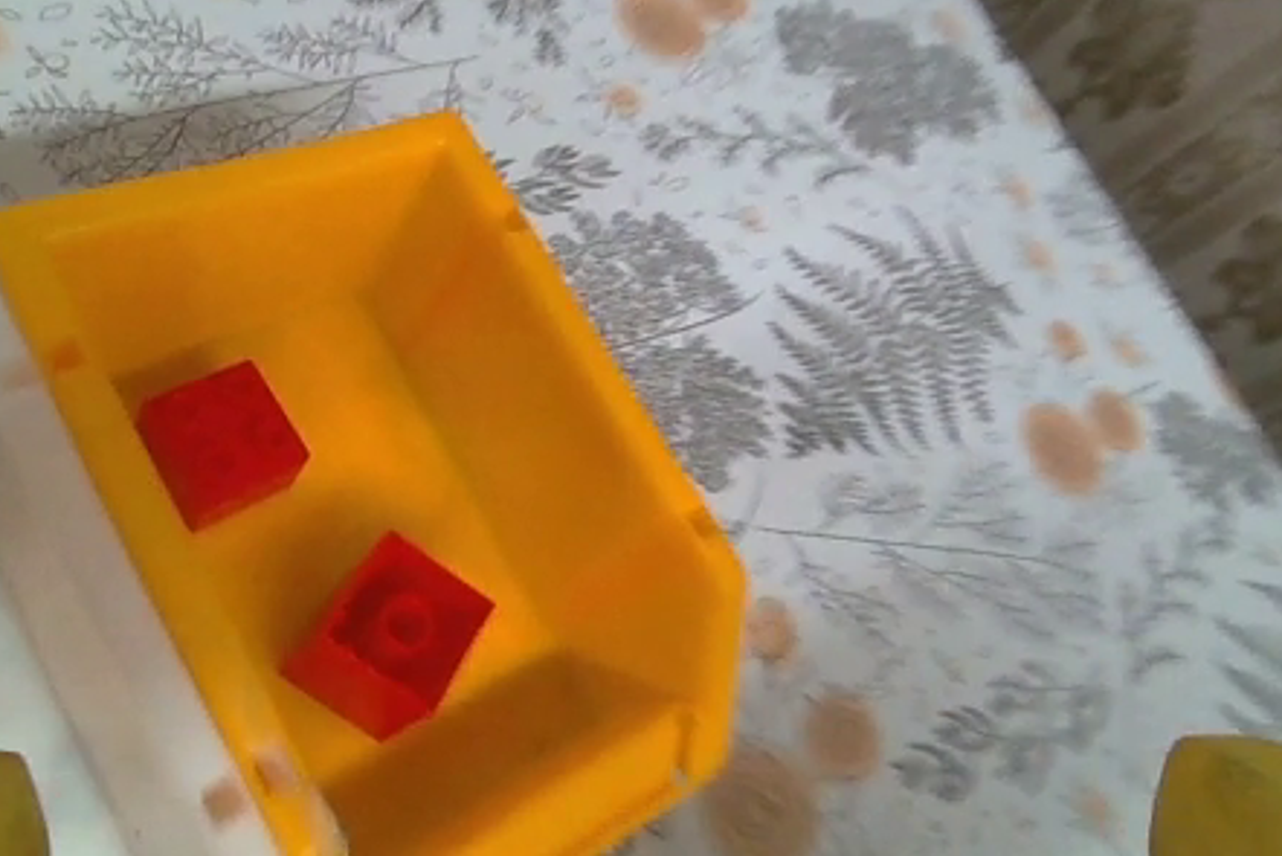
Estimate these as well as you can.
Lit by the same flash from equal distance, which of the red lego at column 395, row 634 or the orange bin at column 369, row 265 would block less of the light?
Answer:
The red lego
If a slot were just wide enough for the orange bin at column 369, row 265 to pass through, could the red lego at column 395, row 634 pass through it too?
Answer:
Yes
